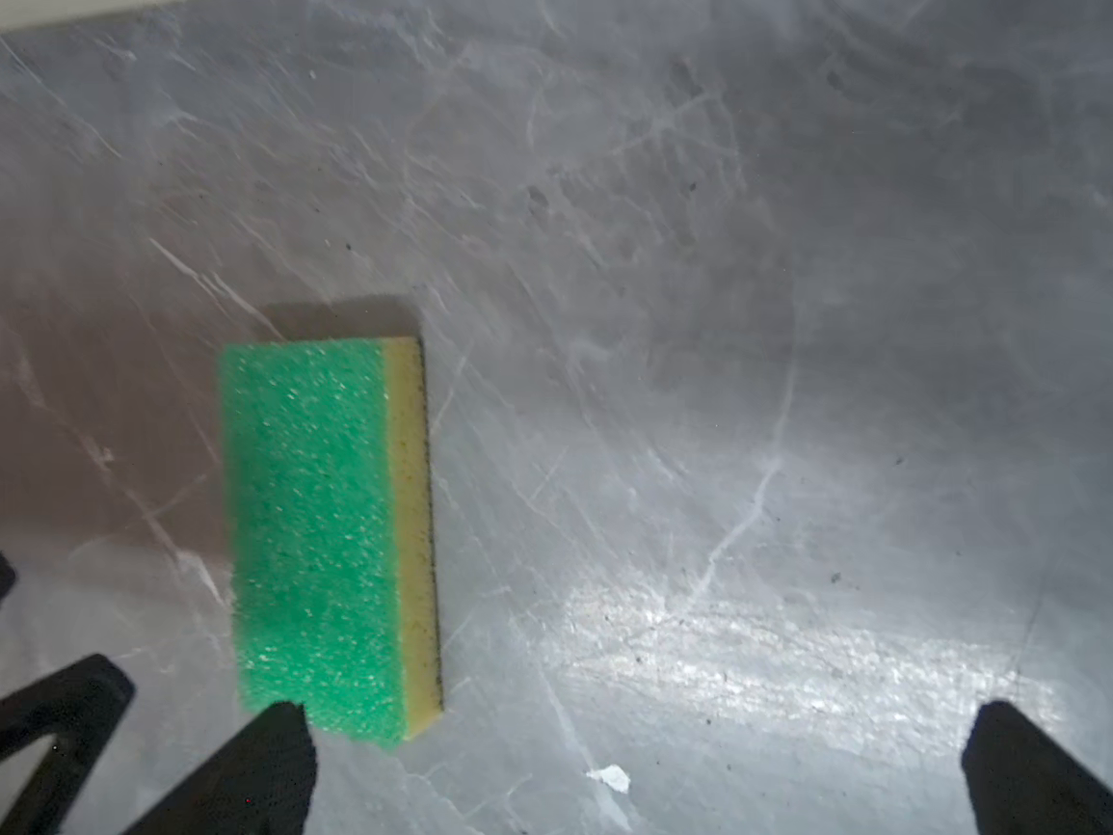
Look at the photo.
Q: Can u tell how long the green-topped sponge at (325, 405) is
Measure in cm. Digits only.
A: 11.4
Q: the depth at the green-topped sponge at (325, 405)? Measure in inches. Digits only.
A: 7.7
